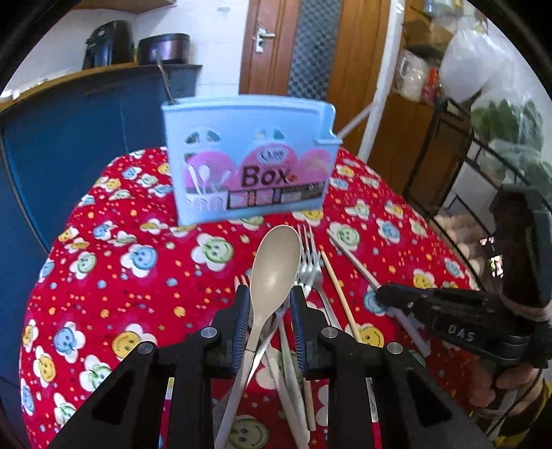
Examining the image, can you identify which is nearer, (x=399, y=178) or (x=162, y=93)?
(x=162, y=93)

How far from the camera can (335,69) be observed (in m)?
0.980

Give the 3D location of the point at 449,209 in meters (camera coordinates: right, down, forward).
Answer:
(0.558, -0.085, 0.495)

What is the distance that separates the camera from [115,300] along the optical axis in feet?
0.487

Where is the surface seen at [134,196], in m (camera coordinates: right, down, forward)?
(-0.209, -0.061, 0.273)

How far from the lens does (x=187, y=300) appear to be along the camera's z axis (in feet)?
0.545

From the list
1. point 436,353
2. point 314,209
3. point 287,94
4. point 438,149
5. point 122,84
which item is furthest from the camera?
point 287,94

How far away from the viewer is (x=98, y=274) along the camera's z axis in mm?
157

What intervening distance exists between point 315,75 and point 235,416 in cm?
147.8

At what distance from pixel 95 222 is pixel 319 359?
0.317 m

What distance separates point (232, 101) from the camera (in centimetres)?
19.9

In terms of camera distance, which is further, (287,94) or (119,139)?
(287,94)

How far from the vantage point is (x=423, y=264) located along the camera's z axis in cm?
21.9

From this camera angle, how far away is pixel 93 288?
0.147 metres

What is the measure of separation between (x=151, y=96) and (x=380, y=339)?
3.433 feet

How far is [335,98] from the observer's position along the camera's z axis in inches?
43.96

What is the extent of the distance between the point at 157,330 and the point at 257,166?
0.171 metres

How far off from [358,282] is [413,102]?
1079mm

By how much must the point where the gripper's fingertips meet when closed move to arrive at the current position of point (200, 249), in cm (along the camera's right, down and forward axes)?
(-6.7, -2.3, 6.4)

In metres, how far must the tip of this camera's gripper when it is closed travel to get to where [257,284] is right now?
0.010

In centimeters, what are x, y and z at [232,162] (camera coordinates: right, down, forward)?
(-3.7, -6.9, 18.9)

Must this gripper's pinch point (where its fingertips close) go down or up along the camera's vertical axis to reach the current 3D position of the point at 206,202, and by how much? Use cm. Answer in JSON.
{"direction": "up", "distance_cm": 7.0}

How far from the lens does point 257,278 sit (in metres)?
0.134

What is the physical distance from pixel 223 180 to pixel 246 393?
18.5cm

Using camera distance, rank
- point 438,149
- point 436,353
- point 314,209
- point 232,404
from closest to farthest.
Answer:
1. point 232,404
2. point 436,353
3. point 314,209
4. point 438,149

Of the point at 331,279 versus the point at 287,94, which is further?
the point at 287,94

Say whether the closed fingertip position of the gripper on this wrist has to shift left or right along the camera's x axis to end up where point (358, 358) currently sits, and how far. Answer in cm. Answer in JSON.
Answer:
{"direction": "right", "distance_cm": 3.1}
